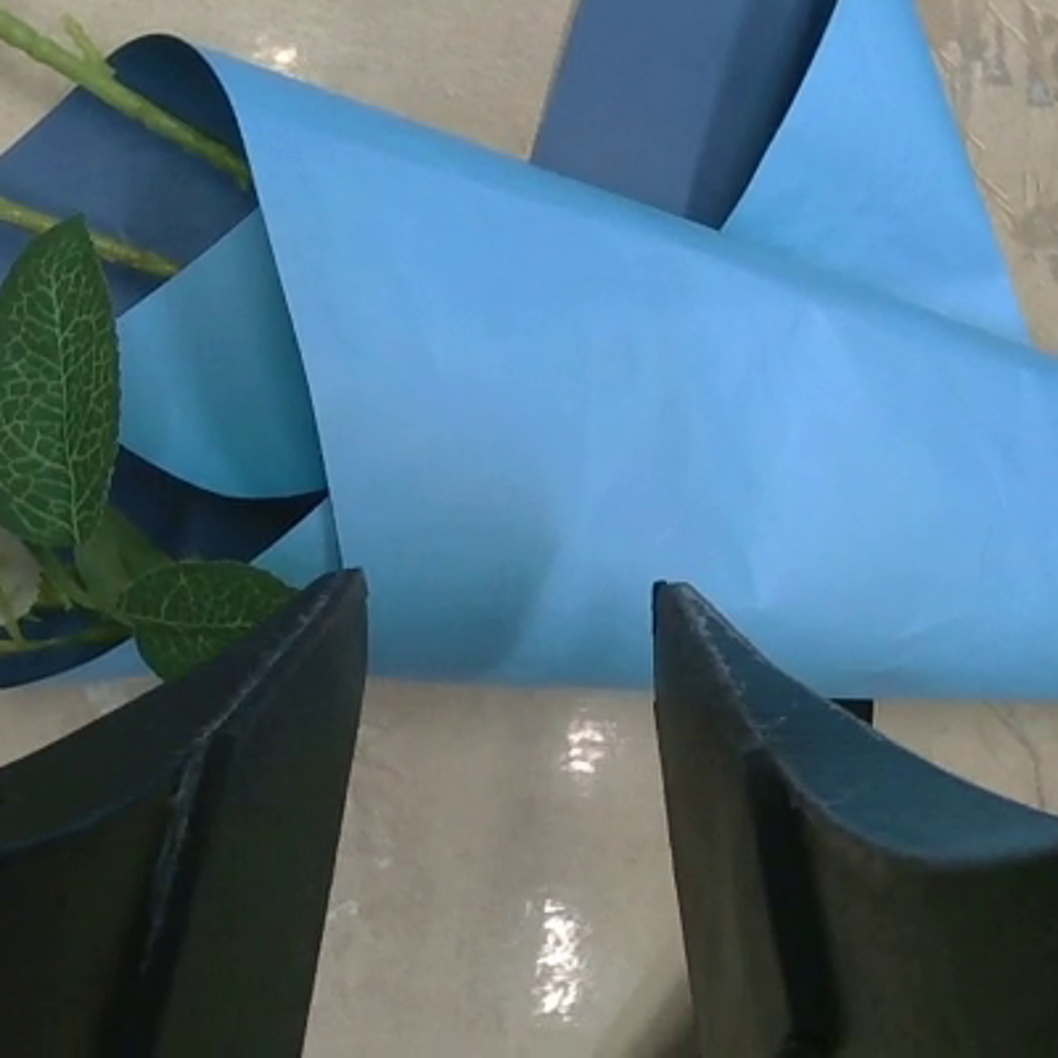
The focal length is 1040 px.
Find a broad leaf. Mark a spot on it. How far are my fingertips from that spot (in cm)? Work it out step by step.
Where the fingertips would meet: pixel (507, 602), depth ≈ 14.8 cm
Broad leaf: pixel (38, 371), depth ≈ 15.8 cm
Forward = object depth - fingertip depth = 15.8 - 14.8 = 1.0 cm
Right of the fingertips ≈ -7.3 cm
Down from the fingertips ≈ -3.4 cm
Straight-line distance = √(forward² + right² + down²) = √(1.0² + (-7.3)² + (-3.4)²) = 8.1 cm
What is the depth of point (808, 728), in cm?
9.1
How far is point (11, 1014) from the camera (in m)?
0.056
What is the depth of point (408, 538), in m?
0.172
